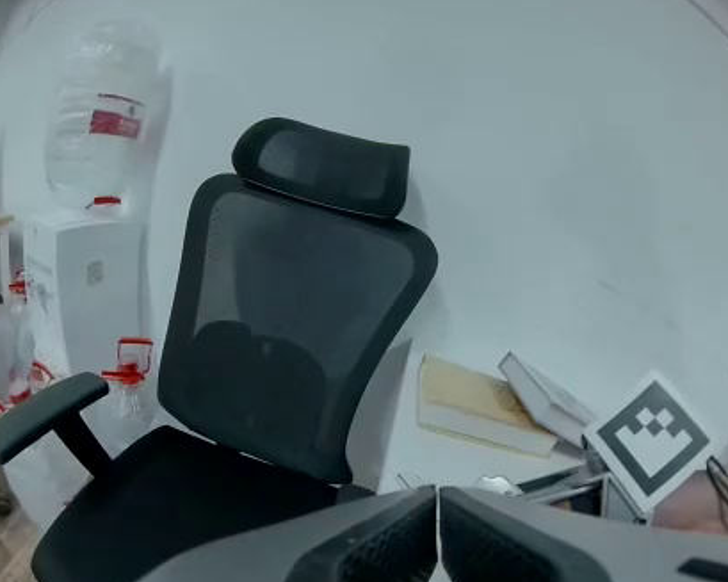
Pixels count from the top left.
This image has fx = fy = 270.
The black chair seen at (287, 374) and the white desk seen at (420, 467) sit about 365 mm from each other.
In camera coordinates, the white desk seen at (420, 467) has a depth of 257 mm.
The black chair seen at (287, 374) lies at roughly 547 mm from the camera.
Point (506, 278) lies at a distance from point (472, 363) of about 234 mm.
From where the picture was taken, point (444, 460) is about 270 mm away.
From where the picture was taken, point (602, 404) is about 533 mm away.
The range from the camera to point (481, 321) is 604 mm.
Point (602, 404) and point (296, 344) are 848 mm apart.
